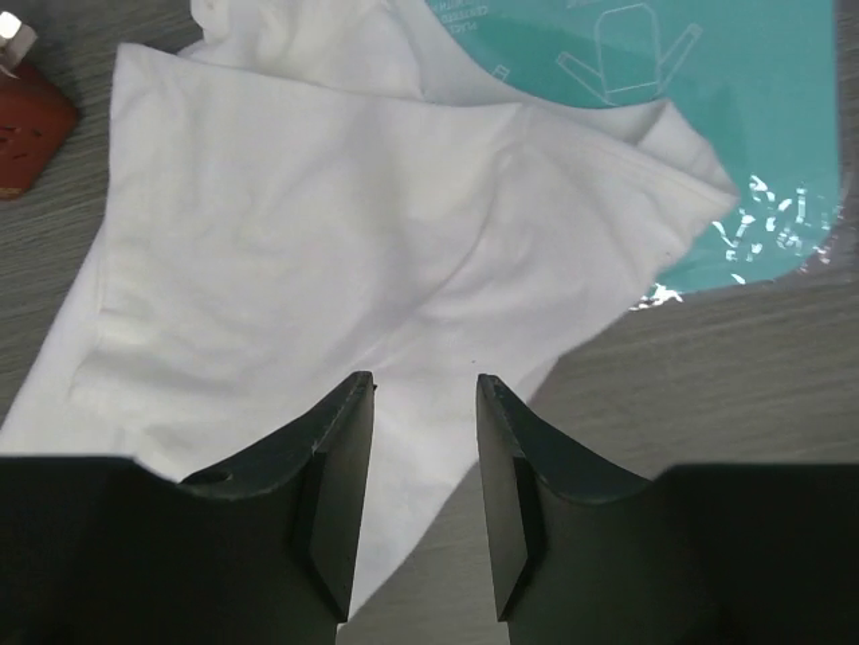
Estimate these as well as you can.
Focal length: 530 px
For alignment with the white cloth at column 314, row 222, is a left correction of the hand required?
yes

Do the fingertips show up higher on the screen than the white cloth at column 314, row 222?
no

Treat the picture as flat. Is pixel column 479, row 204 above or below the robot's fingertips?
above

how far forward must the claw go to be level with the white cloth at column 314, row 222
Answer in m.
0.105 metres

